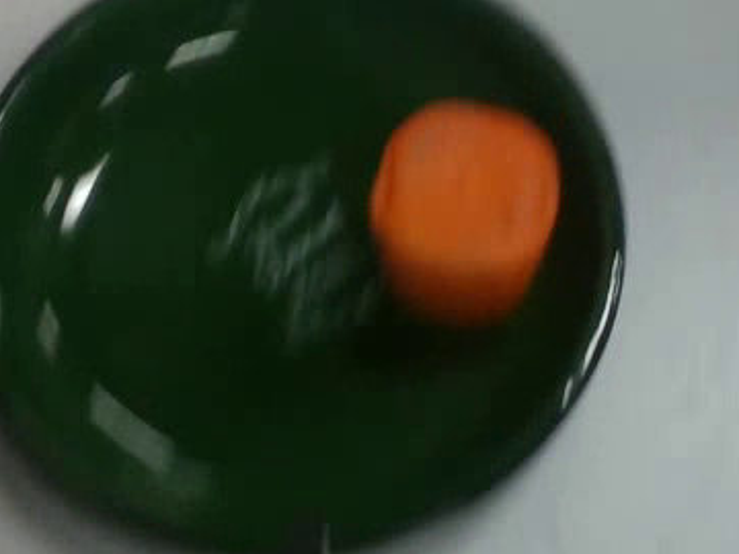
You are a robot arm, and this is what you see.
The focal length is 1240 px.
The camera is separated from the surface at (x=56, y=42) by 44.2 centimeters.
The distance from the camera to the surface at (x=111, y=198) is 43.9 centimeters.
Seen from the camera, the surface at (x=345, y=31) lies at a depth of 45.8 centimeters.
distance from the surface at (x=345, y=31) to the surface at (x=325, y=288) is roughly 10.0 centimeters
